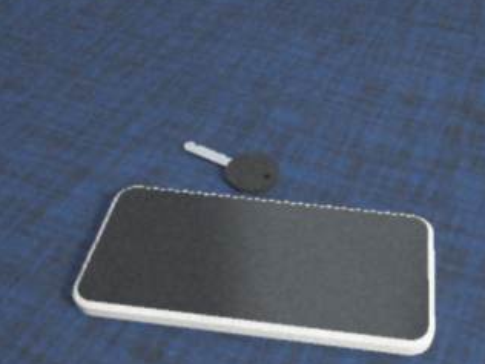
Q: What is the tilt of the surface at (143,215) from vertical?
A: roughly 90°
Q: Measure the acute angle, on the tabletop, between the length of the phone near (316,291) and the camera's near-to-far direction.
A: roughly 77°
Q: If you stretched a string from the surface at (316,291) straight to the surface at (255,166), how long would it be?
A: roughly 0.085m
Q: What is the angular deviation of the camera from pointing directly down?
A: roughly 47°
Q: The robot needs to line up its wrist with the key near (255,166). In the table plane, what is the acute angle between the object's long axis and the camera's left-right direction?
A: roughly 17°
